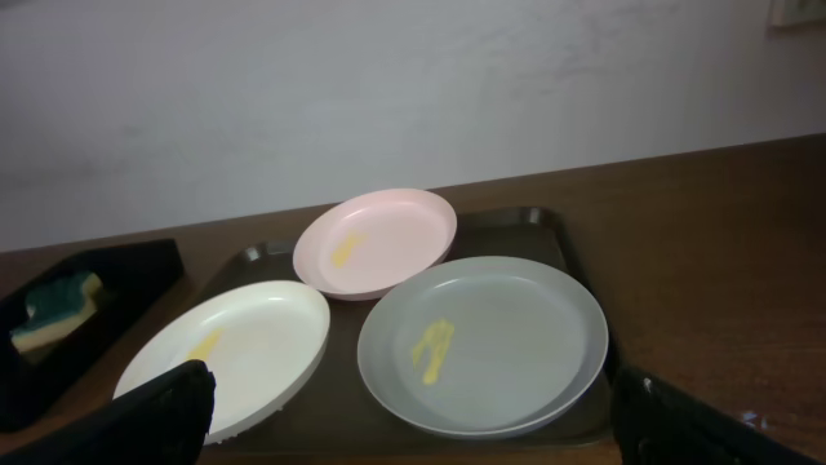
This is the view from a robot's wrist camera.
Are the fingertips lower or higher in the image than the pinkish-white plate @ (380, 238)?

Lower

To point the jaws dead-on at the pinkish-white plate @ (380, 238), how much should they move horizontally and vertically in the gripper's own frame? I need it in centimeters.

Left: 3.8 cm; down: 14.6 cm

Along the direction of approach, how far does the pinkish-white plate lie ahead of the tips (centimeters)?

38.4 cm

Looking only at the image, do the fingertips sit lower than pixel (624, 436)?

No

